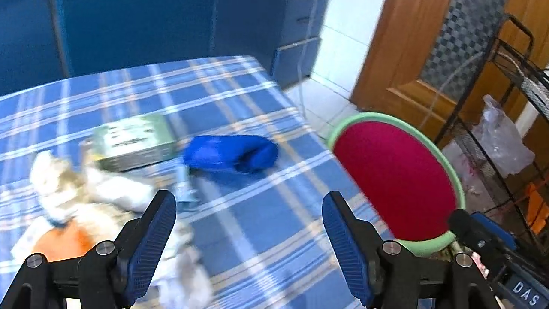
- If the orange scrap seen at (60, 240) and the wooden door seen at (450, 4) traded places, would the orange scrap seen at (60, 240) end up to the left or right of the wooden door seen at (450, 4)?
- right
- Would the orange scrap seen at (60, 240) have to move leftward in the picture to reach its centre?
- no
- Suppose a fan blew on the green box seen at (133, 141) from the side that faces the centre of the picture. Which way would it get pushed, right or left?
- left
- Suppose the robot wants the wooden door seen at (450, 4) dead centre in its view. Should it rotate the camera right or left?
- right
